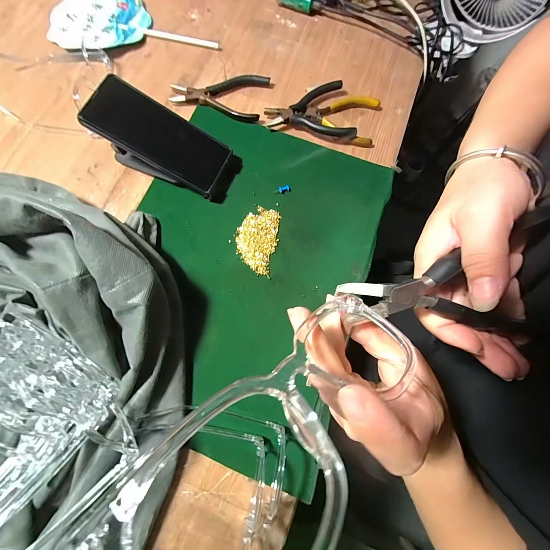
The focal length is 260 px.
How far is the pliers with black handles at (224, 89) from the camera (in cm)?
39.4
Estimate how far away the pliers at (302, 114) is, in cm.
38.2
